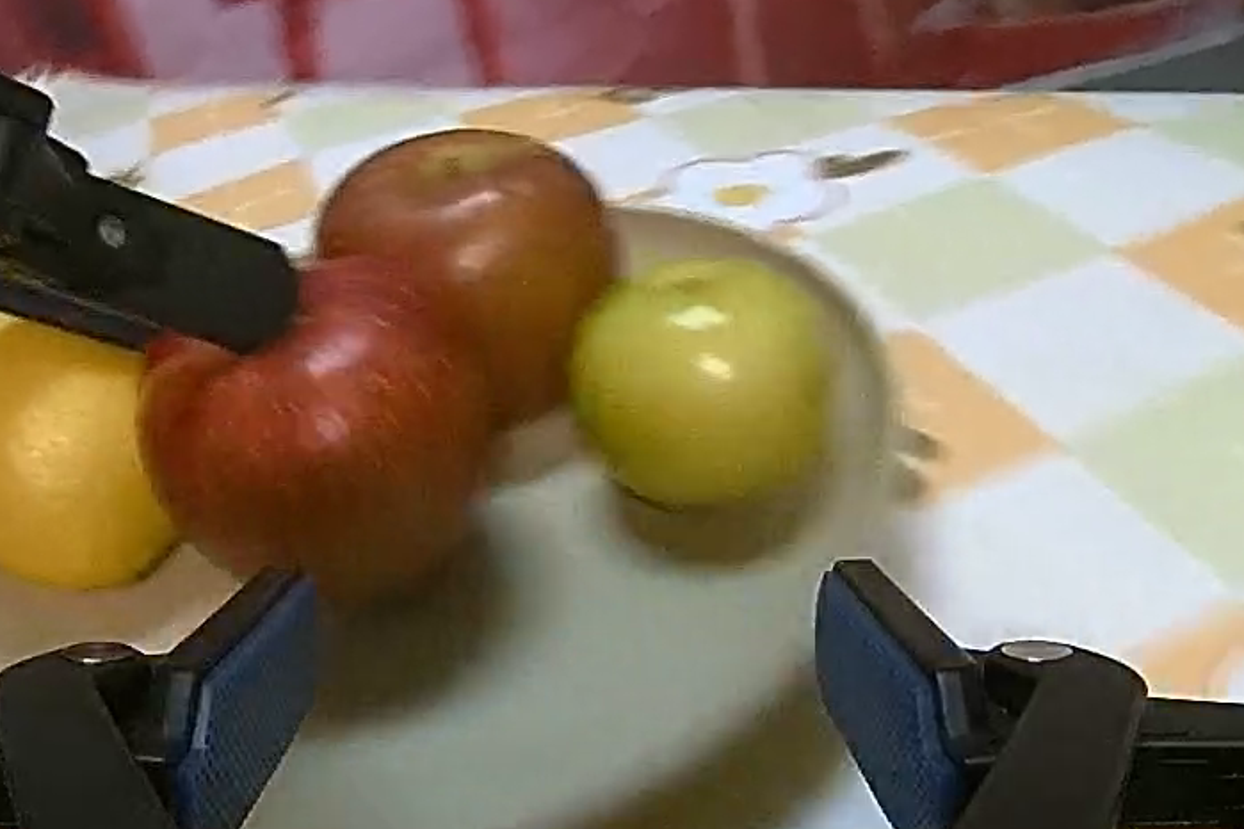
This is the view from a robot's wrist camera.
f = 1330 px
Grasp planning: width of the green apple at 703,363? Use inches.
Close to 1.8 inches.
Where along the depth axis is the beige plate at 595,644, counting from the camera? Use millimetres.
I'd estimate 220 millimetres.
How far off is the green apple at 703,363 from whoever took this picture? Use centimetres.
Depth: 22.7 centimetres.
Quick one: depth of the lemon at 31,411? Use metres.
The depth is 0.239 metres.
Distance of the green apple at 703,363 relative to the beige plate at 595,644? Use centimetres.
Best guess: 5.1 centimetres.
